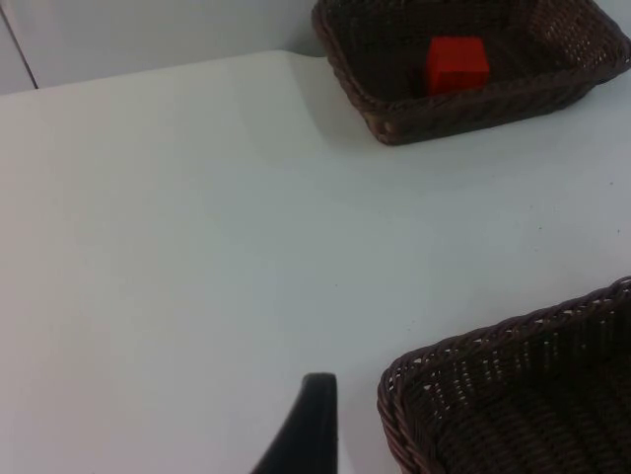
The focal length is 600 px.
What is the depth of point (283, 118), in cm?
63.5
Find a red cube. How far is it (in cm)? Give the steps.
Location: (455, 64)
Endpoints: (426, 66), (487, 62)
Apparent span = √((487 − 426)² + (66 − 62)²) = 61 px
Actual span ≈ 5.8 cm
Depth = focal length × actual span / apparent span = 600 × 5.8 / 61 = 57.0 cm
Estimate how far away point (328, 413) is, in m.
0.097
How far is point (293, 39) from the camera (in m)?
0.699
